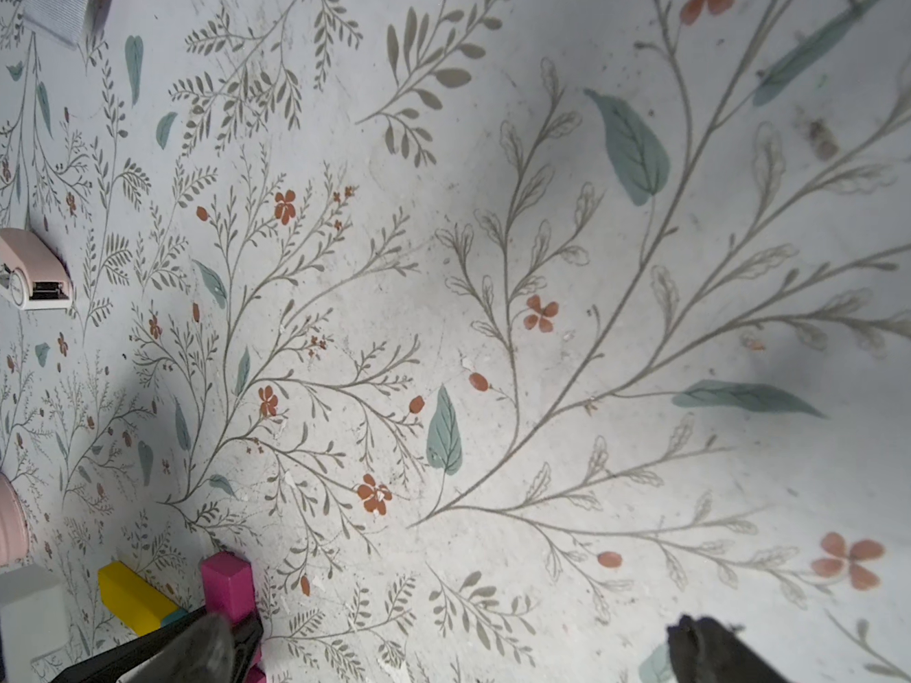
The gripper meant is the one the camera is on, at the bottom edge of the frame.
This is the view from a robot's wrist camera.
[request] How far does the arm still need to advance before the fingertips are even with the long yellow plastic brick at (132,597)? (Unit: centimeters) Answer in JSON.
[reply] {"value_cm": 16.9}
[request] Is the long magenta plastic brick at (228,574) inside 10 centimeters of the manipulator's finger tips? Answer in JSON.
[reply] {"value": false}
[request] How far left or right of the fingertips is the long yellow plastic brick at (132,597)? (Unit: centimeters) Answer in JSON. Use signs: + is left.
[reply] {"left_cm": 24.3}
